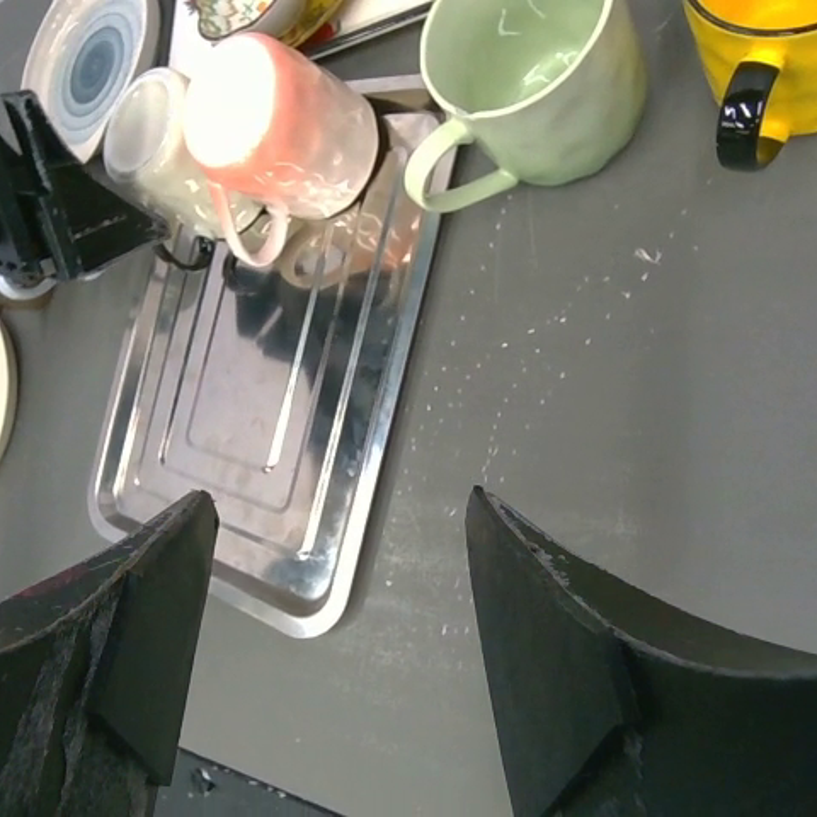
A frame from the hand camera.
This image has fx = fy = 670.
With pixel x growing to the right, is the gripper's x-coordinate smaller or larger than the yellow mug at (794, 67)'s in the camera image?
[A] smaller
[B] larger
[A] smaller
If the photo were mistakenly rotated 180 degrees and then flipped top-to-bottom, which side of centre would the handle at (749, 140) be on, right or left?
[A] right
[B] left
[B] left
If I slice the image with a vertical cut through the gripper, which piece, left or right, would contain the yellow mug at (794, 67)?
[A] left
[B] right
[B] right
